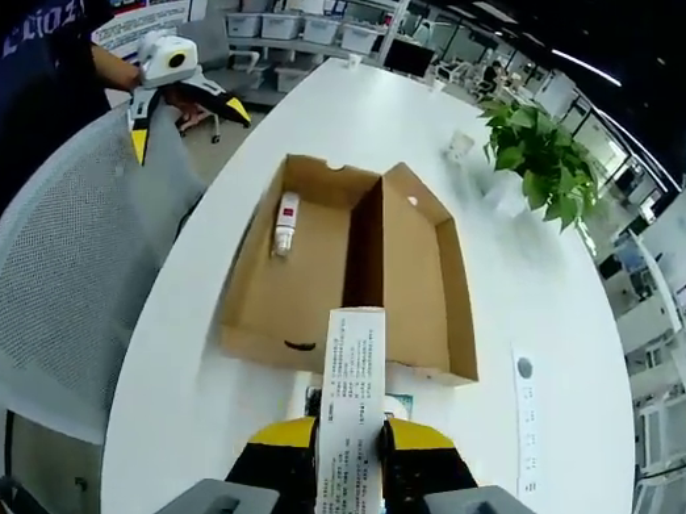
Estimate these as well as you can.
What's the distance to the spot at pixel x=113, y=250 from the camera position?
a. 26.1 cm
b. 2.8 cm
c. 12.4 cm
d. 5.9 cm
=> a.
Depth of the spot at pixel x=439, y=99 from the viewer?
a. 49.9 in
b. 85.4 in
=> a.
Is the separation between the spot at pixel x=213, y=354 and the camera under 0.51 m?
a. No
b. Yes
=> b.
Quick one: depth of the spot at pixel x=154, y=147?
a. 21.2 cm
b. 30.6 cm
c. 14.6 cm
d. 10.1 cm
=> b.
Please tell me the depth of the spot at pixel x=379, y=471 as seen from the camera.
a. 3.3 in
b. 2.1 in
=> a.
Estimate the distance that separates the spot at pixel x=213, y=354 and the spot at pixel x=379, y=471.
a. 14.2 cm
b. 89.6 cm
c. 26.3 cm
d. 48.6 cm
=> c.
